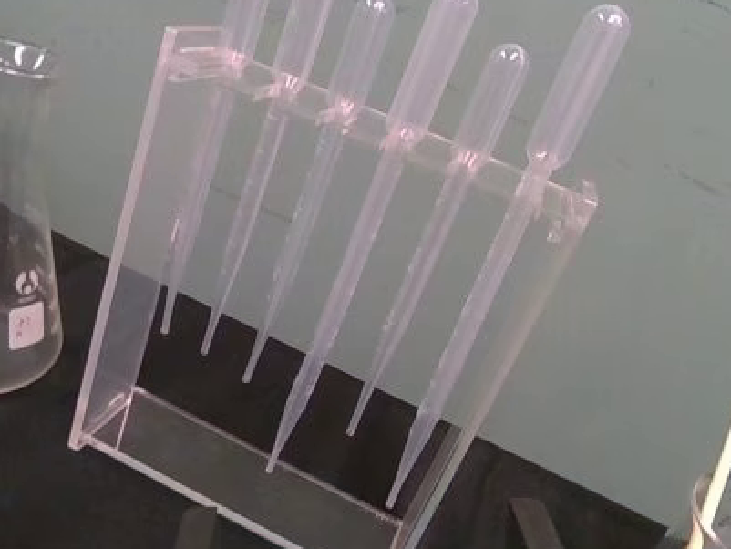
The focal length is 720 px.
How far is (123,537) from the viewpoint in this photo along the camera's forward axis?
0.28 m

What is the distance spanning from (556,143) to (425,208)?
0.42 metres

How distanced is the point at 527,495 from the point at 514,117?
34.5 centimetres

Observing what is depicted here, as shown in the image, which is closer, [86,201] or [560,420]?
[560,420]

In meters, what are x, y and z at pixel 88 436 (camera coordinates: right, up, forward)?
(-0.124, -0.073, 0.313)

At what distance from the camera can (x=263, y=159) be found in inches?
10.40

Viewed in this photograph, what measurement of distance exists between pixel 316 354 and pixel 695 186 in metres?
0.44

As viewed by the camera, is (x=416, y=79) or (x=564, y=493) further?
(x=564, y=493)

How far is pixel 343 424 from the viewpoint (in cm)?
39.2

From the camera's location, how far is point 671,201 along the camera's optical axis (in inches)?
23.71

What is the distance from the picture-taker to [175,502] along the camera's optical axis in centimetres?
30.4

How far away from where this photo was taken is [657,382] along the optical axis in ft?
2.12

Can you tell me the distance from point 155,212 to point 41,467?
0.394ft

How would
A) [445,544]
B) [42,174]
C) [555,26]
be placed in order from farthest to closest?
[555,26]
[445,544]
[42,174]

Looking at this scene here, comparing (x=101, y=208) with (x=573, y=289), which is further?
(x=101, y=208)

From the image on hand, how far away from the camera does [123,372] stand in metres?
0.32

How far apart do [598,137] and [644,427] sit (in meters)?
0.27

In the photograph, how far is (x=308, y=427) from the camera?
37.9 cm

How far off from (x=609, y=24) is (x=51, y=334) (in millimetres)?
272

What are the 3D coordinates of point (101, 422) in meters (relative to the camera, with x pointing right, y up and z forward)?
(-0.122, -0.068, 0.322)

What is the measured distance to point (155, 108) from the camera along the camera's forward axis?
0.25 m

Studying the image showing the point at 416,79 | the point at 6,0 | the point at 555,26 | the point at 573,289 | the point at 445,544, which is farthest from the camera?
the point at 6,0

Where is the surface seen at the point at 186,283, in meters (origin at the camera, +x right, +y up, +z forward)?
(-0.195, -0.010, 0.773)
